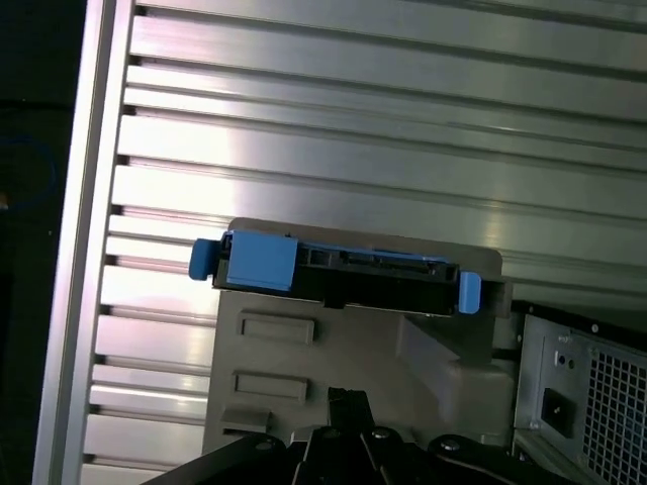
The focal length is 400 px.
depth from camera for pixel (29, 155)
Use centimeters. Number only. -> 110.8
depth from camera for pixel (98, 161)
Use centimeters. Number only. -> 31.2
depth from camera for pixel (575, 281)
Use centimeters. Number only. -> 32.6
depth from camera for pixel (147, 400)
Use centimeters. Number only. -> 31.5
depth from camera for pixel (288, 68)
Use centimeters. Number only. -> 31.6
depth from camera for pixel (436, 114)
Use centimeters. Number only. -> 32.0
